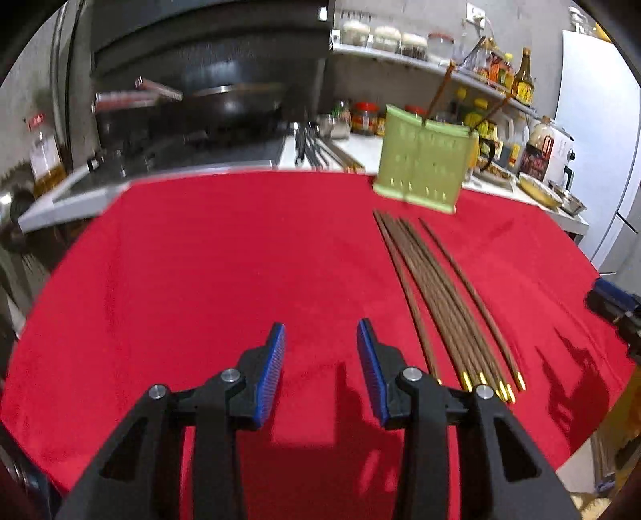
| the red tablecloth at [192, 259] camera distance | 23 centimeters |
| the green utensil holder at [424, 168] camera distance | 32 centimeters |
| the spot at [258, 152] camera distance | 48 centimeters |
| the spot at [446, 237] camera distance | 30 centimeters |
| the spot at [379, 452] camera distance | 12 centimeters |
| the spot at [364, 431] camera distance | 13 centimeters |
